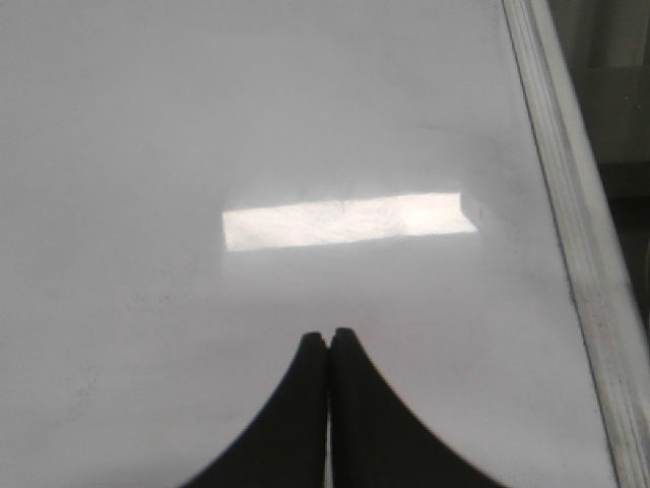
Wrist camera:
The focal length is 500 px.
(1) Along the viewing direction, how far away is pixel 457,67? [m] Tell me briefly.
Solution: Estimated at 0.237 m.
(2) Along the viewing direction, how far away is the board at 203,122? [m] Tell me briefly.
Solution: Estimated at 0.229 m.
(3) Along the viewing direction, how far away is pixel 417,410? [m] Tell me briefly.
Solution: Estimated at 0.178 m.
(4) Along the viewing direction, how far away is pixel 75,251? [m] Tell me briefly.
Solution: Estimated at 0.204 m.
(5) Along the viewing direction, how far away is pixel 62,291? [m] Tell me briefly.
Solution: Estimated at 0.198 m.
